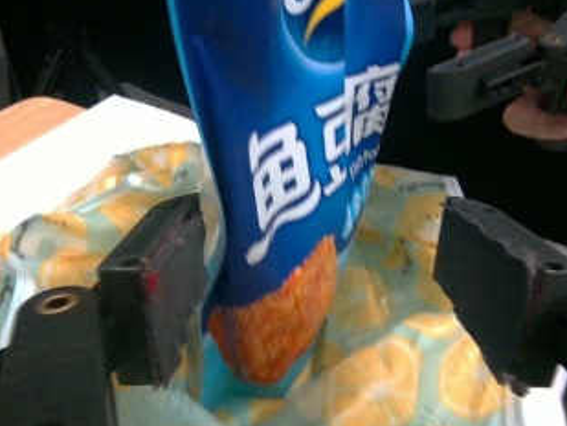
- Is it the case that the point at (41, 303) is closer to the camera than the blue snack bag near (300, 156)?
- yes
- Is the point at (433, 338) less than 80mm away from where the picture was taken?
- no
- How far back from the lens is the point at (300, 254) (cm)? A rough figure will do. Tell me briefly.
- The point at (300, 254) is at a depth of 15cm.
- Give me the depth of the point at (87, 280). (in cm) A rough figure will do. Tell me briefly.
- The z-distance from the camera to the point at (87, 280) is 22cm.
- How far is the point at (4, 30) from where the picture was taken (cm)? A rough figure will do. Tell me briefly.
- The range from the camera to the point at (4, 30) is 112cm.
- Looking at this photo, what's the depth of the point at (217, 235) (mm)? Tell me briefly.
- The camera sees the point at (217, 235) at a depth of 101mm.
